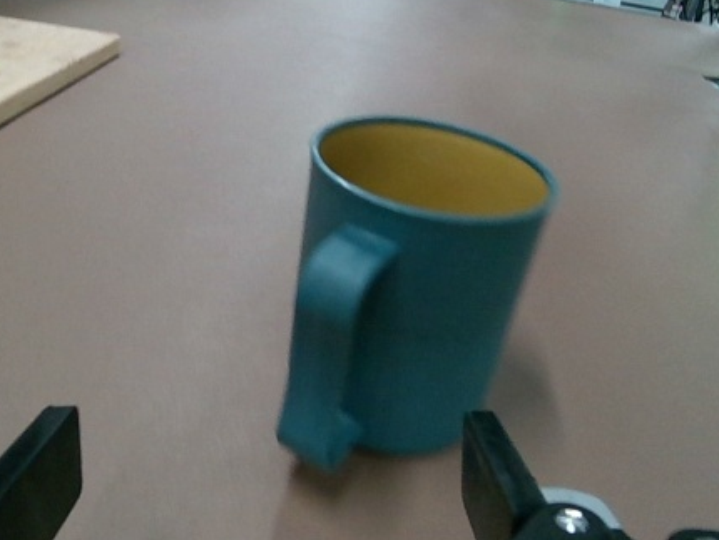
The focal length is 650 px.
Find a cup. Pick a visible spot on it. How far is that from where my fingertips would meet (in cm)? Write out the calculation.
Where the fingertips would meet: at (273, 420), depth ≈ 16.4 cm
Cup: at (427, 318), depth ≈ 19.0 cm
Ahead = object depth - fingertip depth = 19.0 - 16.4 = 2.6 cm
Right of the fingertips ≈ 4.3 cm
Down from the fingertips ≈ -2.0 cm
Straight-line distance = √(ahead² + right² + down²) = √(2.6² + 4.3² + (-2.0)²) = 5.4 cm
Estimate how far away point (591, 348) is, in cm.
29.0
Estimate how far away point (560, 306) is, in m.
0.319
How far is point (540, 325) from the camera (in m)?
0.301
